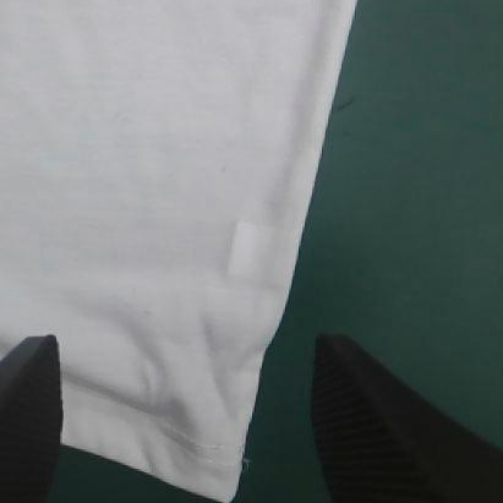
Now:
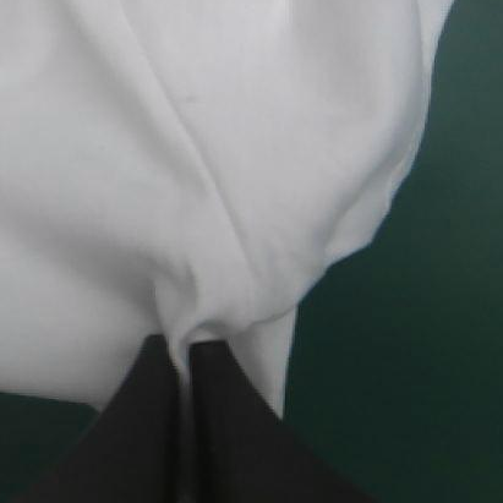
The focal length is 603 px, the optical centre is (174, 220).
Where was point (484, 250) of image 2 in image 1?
[496, 155]
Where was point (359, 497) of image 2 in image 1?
on the gripper
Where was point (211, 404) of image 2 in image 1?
on the gripper
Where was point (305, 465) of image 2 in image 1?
on the gripper
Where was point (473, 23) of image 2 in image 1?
out of view
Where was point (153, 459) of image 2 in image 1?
on the gripper
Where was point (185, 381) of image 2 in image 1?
on the gripper
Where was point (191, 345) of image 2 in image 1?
on the gripper
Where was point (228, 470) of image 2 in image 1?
on the gripper
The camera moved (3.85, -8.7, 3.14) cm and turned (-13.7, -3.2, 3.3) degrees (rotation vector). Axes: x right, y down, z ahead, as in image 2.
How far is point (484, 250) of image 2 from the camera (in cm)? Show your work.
Same point in image 1: (496, 155)
Lens distortion: small
With the camera's turn undone = (496, 155) rotated by (13.7, 3.2, -3.3) degrees = (554, -25)
Shift in y = -25 - 250 = -275 px
Pixels from centre = -25 - 220 = -245 px
Depth = (focal length * move down - pixels from centre * move ahead) / shift = (603 * (-8.7) - (-245) * 3.14) / (-275) = (-5246.1 - (-769.3)) / (-275) = -4476.8 / (-275) = 16.3 cm
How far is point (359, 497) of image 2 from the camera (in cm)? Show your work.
Same point in image 1: it moves with the camera, so can't triangulate
Estimated depth: about 6.7 cm
